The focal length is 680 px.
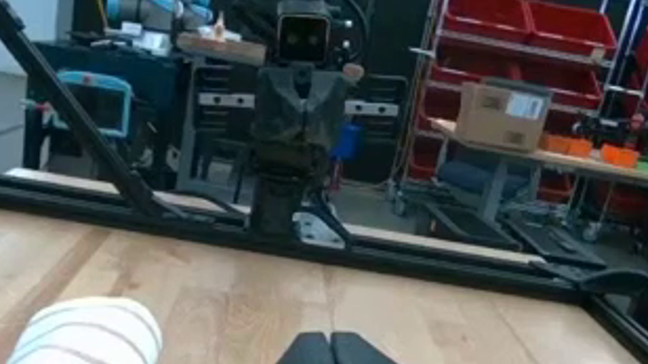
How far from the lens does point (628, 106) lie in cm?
383.9

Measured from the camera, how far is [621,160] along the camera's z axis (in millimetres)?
2959

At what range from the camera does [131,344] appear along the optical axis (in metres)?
0.380

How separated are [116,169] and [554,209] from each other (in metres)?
3.481

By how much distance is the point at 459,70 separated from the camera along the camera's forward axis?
3897 millimetres

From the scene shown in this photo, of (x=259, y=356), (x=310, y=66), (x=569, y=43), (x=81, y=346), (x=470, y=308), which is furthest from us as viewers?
(x=569, y=43)

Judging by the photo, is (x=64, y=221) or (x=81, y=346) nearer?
(x=81, y=346)

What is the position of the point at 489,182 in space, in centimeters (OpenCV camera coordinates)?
(76.0, 0.7, 327.6)

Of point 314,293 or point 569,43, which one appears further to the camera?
point 569,43

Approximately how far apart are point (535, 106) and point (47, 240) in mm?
2414

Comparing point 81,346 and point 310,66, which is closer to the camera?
point 81,346

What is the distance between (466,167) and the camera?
358.7 cm

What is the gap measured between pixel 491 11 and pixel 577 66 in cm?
55.4

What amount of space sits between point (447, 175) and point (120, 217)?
9.976 feet

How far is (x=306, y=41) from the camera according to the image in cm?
59.9

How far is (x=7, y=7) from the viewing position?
683mm

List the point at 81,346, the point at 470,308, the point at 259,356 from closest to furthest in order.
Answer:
the point at 81,346
the point at 259,356
the point at 470,308

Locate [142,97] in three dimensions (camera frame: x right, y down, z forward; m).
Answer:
(-0.671, -0.306, 2.478)

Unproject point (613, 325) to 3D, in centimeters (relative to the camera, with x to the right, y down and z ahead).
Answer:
(29.7, 14.9, 72.0)

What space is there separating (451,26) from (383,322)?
3.451 m

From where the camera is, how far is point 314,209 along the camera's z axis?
795 millimetres

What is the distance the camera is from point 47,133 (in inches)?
95.06

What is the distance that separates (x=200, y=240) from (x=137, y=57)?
1.873 metres
